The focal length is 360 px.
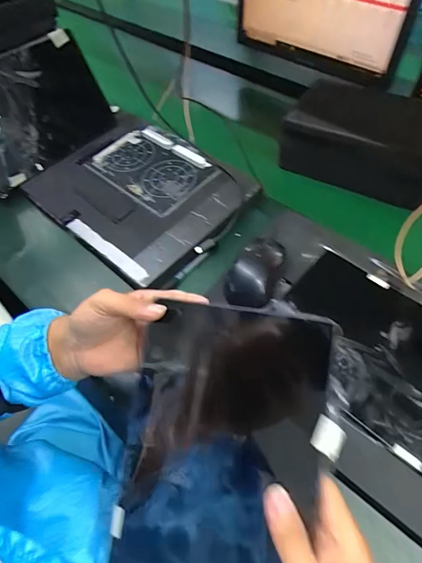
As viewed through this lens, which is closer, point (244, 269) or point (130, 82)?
point (244, 269)

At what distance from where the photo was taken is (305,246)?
50.3 cm

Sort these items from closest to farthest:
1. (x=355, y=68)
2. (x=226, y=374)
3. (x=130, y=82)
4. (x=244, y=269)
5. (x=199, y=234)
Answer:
(x=244, y=269), (x=199, y=234), (x=226, y=374), (x=355, y=68), (x=130, y=82)

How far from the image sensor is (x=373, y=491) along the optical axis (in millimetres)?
349

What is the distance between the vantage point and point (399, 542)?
33.9cm

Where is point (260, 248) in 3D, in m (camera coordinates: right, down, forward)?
(0.066, -0.043, 0.474)

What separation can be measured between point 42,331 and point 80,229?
22.1 centimetres

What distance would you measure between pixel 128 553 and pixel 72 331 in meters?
0.201

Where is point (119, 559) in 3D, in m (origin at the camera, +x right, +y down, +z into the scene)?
(-0.079, 0.240, 0.309)

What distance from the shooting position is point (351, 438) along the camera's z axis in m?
0.362

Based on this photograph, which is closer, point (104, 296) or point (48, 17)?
point (104, 296)

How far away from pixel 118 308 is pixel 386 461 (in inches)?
11.90

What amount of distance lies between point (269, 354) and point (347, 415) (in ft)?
0.693

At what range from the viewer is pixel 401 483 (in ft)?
1.147

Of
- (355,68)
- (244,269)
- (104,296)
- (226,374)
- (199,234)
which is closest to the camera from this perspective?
(104,296)

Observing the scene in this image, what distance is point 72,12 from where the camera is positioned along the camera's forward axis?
42.40 inches

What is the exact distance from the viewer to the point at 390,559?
33.6cm

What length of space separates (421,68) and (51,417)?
2.761 ft

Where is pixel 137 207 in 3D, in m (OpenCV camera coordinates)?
(-0.114, -0.116, 0.558)

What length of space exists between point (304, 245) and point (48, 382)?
362 millimetres

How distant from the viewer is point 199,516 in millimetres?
413

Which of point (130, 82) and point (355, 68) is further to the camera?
point (130, 82)

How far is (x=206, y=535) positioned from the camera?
401 millimetres
